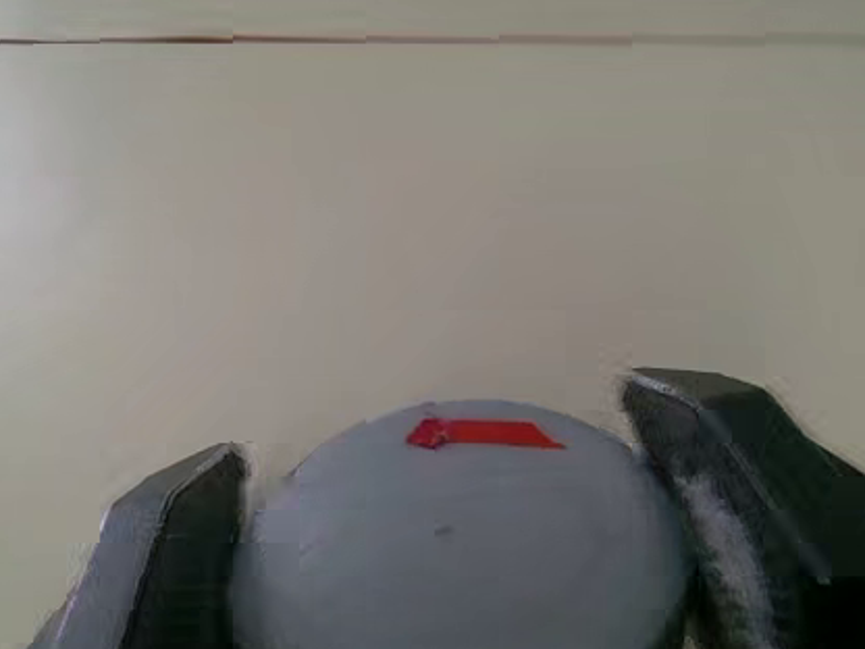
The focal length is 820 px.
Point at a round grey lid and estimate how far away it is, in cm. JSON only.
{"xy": [460, 577], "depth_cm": 7.8}
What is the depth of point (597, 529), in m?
0.081
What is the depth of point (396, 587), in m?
0.079
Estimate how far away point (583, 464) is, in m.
0.088
